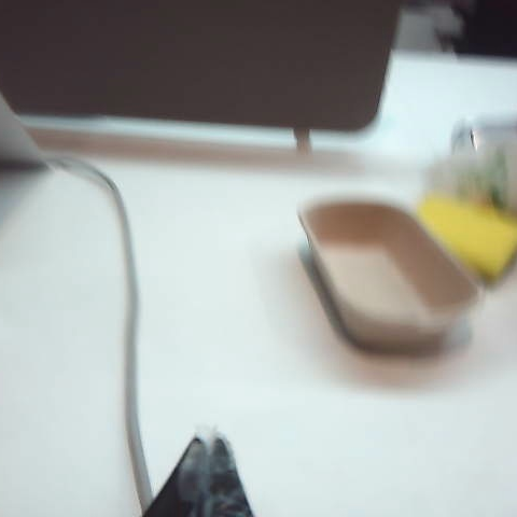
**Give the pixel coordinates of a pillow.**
Pillow not visible

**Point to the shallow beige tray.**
391,274

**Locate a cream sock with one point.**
Can't see any cream sock

